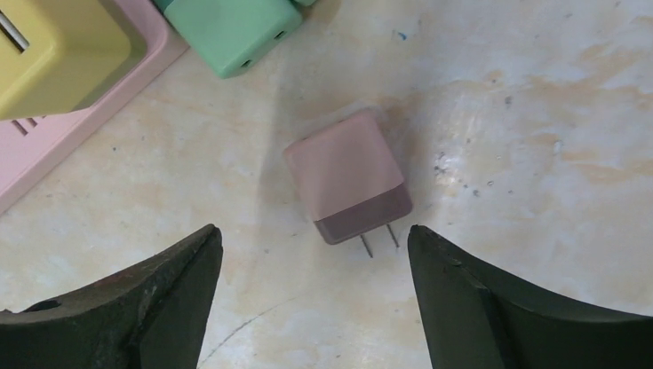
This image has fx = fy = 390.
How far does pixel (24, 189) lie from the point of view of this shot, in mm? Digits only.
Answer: 186
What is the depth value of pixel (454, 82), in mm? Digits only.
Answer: 163
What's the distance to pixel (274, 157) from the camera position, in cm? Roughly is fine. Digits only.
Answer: 18
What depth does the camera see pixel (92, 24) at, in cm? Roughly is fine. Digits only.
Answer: 12
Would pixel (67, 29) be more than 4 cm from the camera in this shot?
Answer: Yep.
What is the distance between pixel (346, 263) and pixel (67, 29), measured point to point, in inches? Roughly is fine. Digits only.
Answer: 6
